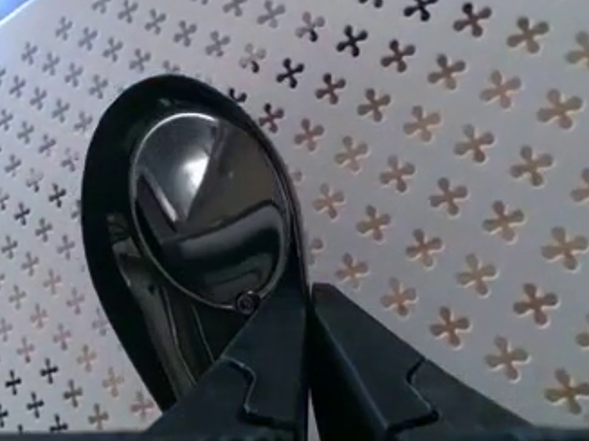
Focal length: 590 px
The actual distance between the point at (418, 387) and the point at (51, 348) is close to 12.9 centimetres.
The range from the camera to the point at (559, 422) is 10.6 centimetres.
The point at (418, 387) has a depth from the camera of 6.7 centimetres.
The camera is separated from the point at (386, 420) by 6.2 centimetres.
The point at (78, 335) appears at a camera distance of 15.9 centimetres.
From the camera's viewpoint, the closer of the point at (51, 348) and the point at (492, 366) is the point at (492, 366).
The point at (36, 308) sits 16.7 centimetres from the camera.
